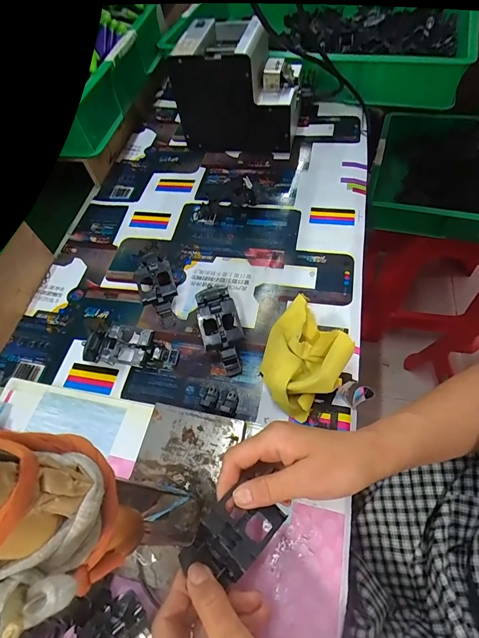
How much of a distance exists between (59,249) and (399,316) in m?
0.936

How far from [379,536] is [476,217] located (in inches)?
24.25

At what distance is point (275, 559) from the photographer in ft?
0.958

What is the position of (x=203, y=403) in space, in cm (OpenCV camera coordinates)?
(-3.8, 8.9, 36.1)

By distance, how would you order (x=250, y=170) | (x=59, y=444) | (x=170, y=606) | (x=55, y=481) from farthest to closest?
(x=250, y=170), (x=170, y=606), (x=59, y=444), (x=55, y=481)

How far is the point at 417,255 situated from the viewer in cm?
116.1

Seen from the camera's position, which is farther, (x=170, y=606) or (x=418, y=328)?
(x=418, y=328)

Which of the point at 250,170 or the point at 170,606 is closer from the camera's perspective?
the point at 170,606

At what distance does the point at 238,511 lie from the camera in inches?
10.40

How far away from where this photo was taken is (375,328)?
109.9cm

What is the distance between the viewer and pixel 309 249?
0.465m

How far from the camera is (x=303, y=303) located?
39.8 centimetres

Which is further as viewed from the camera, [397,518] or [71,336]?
[71,336]

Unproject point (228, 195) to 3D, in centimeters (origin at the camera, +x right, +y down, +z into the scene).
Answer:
(-1.6, -17.8, 49.1)

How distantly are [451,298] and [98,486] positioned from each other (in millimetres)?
1468

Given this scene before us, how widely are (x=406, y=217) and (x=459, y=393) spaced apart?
0.537 m

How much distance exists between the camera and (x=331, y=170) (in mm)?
532

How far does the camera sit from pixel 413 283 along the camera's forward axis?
127.6 cm

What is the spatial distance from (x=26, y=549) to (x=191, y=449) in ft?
0.769

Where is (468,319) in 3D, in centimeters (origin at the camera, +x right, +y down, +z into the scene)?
(66.9, 0.1, 99.2)

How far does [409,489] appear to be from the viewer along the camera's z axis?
1.294 feet

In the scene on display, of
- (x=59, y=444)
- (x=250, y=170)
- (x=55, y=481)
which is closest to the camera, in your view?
(x=55, y=481)

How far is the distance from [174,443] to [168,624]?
0.466 feet
